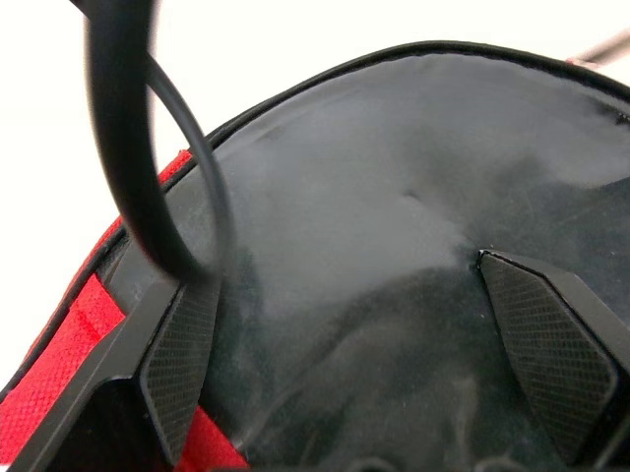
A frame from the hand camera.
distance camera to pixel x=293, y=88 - 14.1 centimetres.
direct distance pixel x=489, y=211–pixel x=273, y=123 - 7.5 centimetres.
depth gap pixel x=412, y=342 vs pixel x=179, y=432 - 2.6 centimetres.
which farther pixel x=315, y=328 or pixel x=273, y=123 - Pixel x=273, y=123.
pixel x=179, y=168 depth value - 12.6 centimetres.
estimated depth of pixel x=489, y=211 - 10.9 centimetres.
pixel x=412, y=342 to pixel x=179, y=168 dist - 8.8 centimetres.
